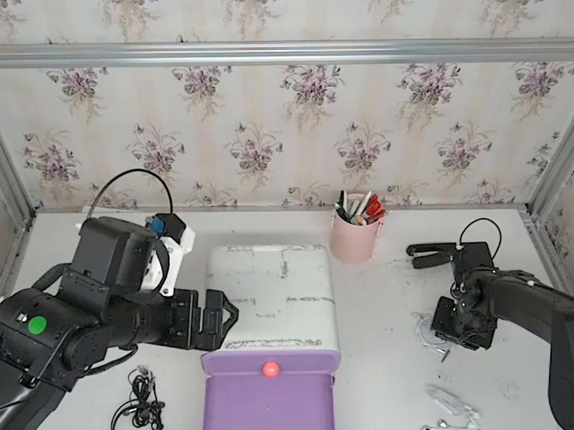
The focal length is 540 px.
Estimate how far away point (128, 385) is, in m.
0.94
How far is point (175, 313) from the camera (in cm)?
58.8
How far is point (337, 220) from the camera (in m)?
1.07
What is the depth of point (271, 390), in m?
0.86
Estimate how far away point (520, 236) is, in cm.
120.3
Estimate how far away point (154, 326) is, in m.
0.56
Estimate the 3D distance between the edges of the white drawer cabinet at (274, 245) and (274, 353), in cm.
18.1
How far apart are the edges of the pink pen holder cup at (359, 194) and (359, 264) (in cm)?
14.5
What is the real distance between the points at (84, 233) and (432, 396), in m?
0.69
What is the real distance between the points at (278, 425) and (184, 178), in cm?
61.3
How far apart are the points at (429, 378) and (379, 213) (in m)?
0.32
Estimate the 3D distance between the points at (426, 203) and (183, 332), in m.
0.87
